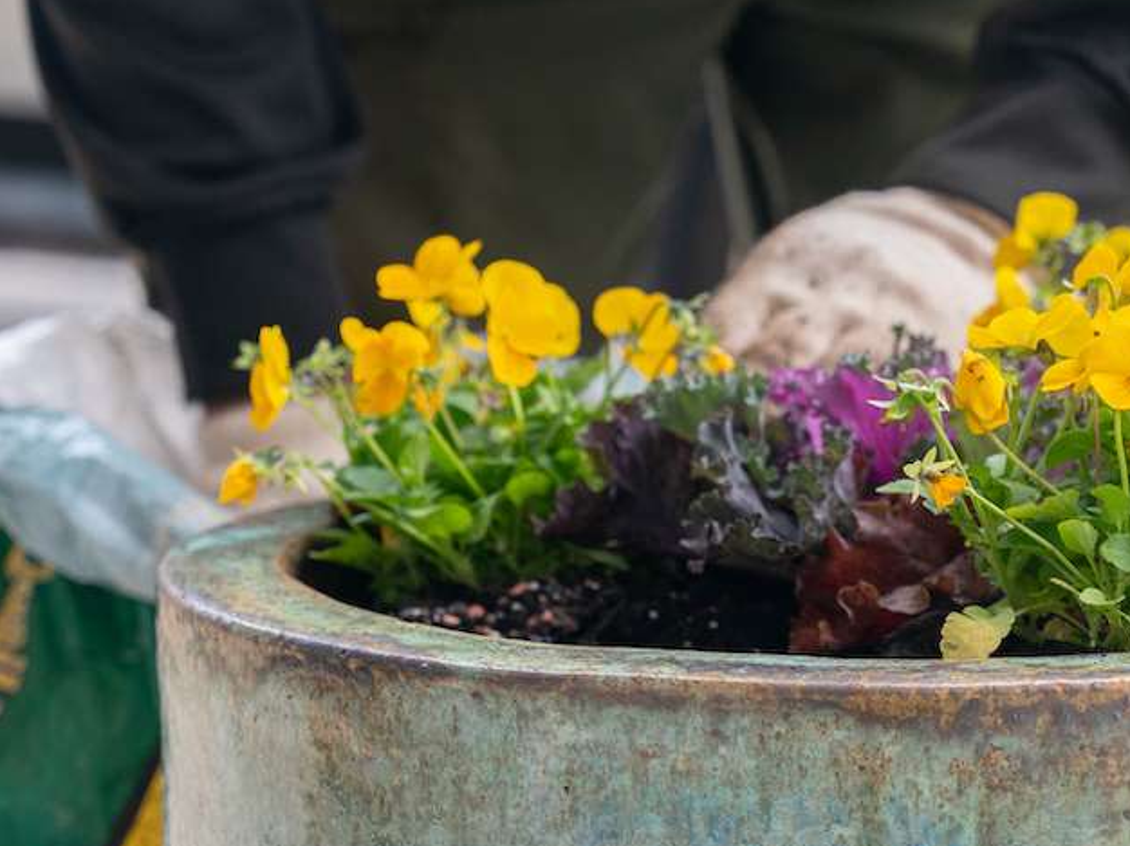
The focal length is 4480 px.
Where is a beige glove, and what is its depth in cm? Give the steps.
Position in the image: (858, 278)
Opposite edges: (712, 321), (1004, 229)
Span in the image = √((1004 − 712)² + (321 − 229)²) = 306 px
Real span ≈ 11.0 cm
Distance = focal length × real span / span in the image = 4480 × 11.0 / 306 = 161.0 cm
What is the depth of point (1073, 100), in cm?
174.5
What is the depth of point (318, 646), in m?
1.310
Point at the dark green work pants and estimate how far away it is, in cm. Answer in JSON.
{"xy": [625, 38], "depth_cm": 213.5}
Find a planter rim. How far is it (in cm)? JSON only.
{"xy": [378, 639], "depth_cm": 131.7}
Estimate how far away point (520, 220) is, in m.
2.212
